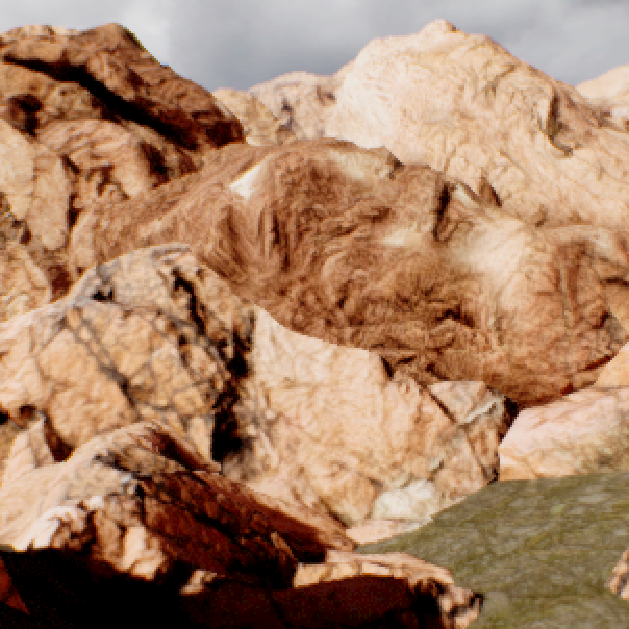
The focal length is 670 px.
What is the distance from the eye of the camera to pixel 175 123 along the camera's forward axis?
46.1m

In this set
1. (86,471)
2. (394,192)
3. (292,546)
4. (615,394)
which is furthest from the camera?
(394,192)

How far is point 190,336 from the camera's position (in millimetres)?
25960

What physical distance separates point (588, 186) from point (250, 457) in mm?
19836

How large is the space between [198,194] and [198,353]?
285 inches

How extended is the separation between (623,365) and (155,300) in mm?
18212

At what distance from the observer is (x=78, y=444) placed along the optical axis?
82.7 ft

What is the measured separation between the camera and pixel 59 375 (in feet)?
85.0

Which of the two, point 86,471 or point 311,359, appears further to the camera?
point 311,359

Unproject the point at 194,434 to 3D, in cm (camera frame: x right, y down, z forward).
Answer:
(-422, 440, 2435)

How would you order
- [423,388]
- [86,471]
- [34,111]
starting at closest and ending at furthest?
[86,471], [423,388], [34,111]

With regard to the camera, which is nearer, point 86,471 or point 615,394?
point 86,471

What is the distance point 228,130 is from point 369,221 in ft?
89.8

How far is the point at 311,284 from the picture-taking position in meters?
26.6

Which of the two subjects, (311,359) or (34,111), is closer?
(311,359)

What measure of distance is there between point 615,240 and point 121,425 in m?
21.1

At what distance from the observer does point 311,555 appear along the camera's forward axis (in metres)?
18.7

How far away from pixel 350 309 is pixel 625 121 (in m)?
62.2

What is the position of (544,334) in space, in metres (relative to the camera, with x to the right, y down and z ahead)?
(9.04, 0.81, 25.26)

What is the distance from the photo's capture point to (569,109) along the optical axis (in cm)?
3292

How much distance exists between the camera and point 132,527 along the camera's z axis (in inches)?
571

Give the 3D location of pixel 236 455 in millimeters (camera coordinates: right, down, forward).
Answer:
(-2786, 5232, 24541)

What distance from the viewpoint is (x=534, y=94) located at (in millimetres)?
32355
